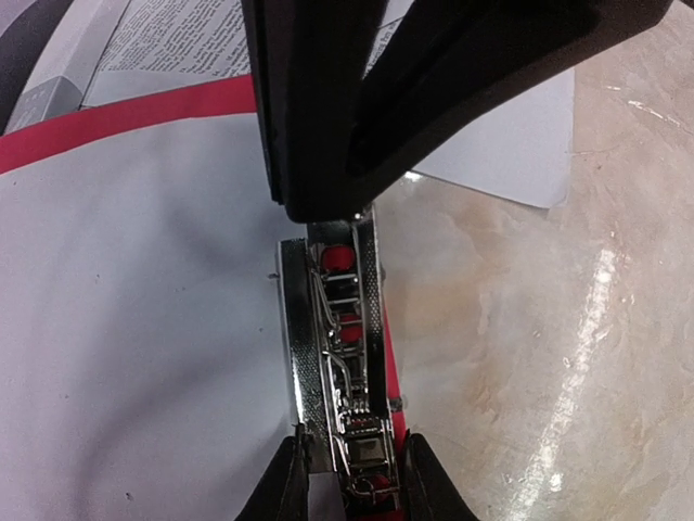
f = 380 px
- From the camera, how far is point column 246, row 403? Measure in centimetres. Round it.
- 10 cm
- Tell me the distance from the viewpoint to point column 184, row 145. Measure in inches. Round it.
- 5 in
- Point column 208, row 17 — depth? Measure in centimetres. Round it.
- 17 cm
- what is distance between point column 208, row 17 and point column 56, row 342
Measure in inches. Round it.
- 7 in
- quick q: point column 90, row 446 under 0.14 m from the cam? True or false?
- true
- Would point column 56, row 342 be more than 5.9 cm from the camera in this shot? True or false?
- true
